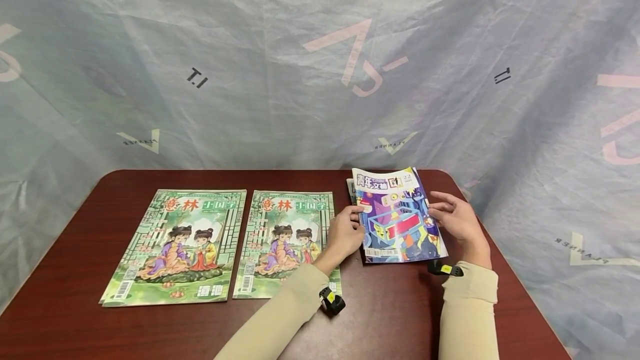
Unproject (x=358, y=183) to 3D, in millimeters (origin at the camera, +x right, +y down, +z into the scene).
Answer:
(101, 10, 605)

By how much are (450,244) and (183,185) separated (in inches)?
27.03

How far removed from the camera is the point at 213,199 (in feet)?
1.954

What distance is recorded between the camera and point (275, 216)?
582 millimetres

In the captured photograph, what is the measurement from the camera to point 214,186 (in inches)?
24.91

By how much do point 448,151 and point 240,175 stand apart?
61.1 cm

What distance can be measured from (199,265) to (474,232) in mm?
541

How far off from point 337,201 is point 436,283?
300mm

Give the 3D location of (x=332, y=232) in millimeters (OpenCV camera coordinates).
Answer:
(27, 117, 472)

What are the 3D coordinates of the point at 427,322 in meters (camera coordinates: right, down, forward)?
(0.207, 0.303, 0.453)

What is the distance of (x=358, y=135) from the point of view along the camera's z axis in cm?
59.3

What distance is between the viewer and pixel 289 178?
0.686 metres

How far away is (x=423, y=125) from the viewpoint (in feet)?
2.010

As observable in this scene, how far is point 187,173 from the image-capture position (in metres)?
0.665

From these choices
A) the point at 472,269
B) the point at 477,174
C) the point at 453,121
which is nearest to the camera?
the point at 472,269

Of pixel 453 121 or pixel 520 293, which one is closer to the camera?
pixel 520 293

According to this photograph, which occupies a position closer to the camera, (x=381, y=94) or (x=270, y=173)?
(x=381, y=94)

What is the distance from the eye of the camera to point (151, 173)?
64.3 cm

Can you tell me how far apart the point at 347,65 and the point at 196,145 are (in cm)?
40.4

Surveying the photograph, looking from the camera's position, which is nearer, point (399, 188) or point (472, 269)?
point (472, 269)

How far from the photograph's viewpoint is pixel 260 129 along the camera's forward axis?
53.0 cm

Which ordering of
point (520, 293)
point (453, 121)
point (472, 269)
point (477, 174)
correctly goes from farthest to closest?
1. point (477, 174)
2. point (453, 121)
3. point (520, 293)
4. point (472, 269)

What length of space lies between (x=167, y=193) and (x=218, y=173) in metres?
0.139
